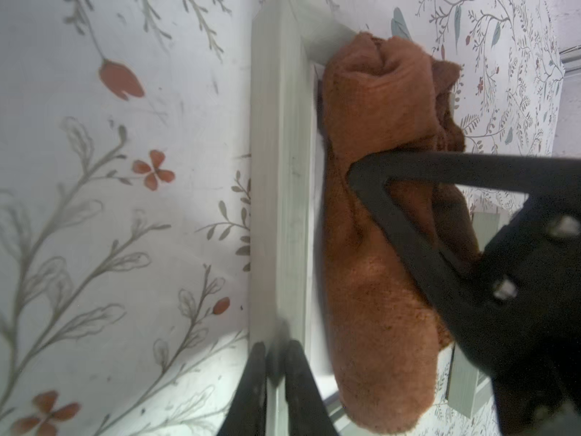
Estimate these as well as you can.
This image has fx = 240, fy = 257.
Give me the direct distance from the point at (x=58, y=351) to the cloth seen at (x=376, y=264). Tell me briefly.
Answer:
Best guess: 4.4 inches.
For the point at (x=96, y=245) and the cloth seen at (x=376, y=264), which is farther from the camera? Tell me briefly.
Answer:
My answer is the cloth seen at (x=376, y=264).
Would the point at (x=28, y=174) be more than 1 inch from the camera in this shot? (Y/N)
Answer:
Y.
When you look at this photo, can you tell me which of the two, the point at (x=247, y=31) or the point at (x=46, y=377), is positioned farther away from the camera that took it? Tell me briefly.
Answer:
The point at (x=247, y=31) is farther.
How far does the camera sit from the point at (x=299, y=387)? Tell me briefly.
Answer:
Estimated at 2.7 inches.
